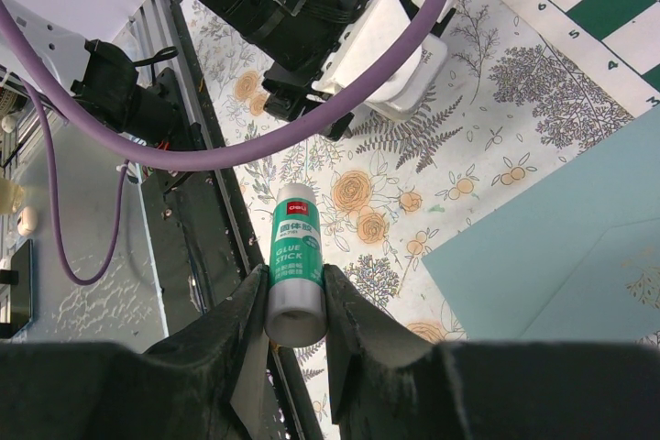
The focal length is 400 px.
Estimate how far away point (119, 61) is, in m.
0.45
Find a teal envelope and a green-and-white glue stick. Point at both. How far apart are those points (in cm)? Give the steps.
Teal envelope: at (531, 261), depth ≈ 26.6 cm
Green-and-white glue stick: at (296, 320), depth ≈ 11.9 cm
Gap in the image plane ≈ 15.8 cm
Depth gap = 26.6 − 11.9 = 14.7 cm
Total distance = √(gap in the image plane² + depth gap²) = √(15.8² + 14.7²) = 21.6 cm
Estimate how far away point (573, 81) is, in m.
0.28
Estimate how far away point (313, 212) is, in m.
0.16
